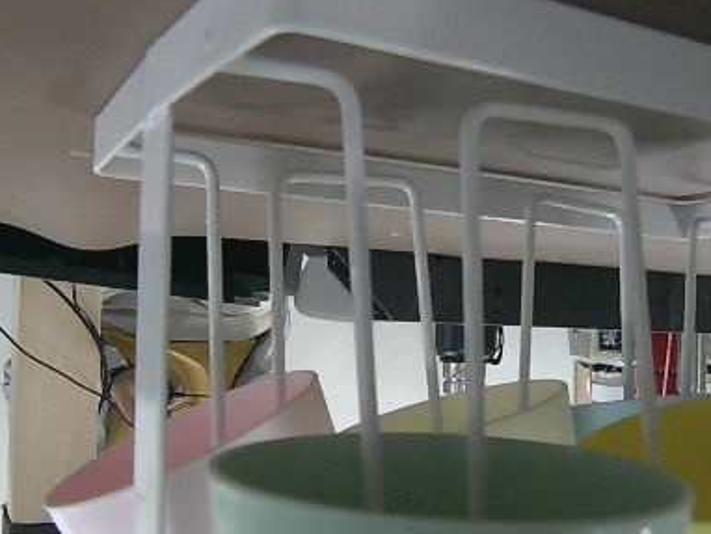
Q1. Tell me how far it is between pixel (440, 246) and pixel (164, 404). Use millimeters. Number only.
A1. 369

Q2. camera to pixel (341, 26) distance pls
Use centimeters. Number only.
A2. 12.7

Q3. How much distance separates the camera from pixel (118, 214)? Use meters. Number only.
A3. 0.397

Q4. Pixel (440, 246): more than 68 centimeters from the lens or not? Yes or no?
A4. no

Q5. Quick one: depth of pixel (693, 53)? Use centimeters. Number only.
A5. 16.2

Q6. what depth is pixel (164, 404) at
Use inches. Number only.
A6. 6.7

